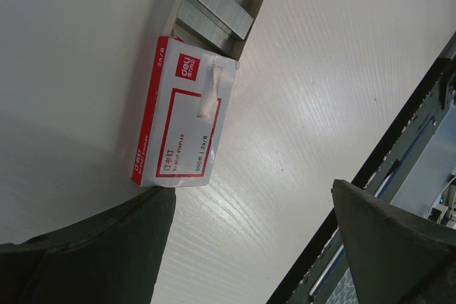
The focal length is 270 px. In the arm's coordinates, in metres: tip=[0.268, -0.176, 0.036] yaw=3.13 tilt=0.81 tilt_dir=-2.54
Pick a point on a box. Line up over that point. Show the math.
Box: at (193, 74)
Where the gripper would land: (219, 164)
Offset right in the image ≈ -0.019 m
Offset up in the image ≈ 0.059 m
Image right, in the arm's axes = (cos(yaw), sin(yaw)) = (cos(3.13), sin(3.13)) = (-1.000, 0.012)
Image up, in the arm's axes = (-sin(yaw), cos(yaw)) = (-0.012, -1.000)
Move = offset right × image right + offset up × image up = -0.019 × (-1.000, 0.012) + 0.059 × (-0.012, -1.000) = (0.018, -0.059) m
Goal = tip + move = (0.268, -0.176) + (0.018, -0.059) = (0.286, -0.235) m
Distance to move = √(0.018² + (-0.059)²) = 0.062 m
Lined up before the move (within 0.02 m)? 0.062 ≥ 0.02, so no
